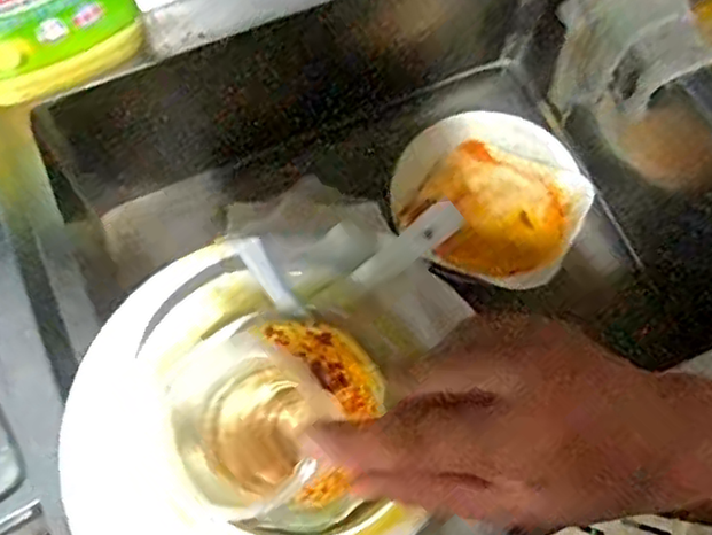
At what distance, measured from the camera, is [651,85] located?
68.4 cm

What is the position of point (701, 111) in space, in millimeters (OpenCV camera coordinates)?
(299, -133, 667)

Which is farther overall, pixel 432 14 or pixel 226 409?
pixel 432 14

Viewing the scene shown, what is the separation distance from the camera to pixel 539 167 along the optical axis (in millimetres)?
824

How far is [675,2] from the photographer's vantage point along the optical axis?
2.255 feet

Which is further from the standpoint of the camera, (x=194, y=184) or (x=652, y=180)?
(x=194, y=184)

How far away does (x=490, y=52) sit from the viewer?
2.884 feet

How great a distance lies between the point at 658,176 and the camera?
75.9 centimetres

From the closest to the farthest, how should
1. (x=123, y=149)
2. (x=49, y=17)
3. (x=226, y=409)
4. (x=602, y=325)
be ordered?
(x=226, y=409) < (x=49, y=17) < (x=602, y=325) < (x=123, y=149)

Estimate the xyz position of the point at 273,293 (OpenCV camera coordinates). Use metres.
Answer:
(-0.039, 0.012, 0.355)

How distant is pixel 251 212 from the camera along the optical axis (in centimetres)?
85.7

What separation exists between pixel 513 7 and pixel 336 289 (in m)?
0.576

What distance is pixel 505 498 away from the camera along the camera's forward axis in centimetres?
25.8

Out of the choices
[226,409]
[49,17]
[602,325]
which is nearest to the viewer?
[226,409]

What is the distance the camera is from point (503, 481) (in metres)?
0.255

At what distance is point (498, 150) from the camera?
2.736 feet

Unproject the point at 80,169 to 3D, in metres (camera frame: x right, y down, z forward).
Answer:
(-0.282, -0.099, 0.788)

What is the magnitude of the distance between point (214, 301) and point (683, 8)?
21.28 inches

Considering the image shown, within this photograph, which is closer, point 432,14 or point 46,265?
point 46,265

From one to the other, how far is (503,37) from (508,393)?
0.695 meters

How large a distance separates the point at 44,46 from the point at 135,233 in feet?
0.898

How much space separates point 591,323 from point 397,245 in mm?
401

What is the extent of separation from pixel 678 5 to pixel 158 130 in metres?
0.521
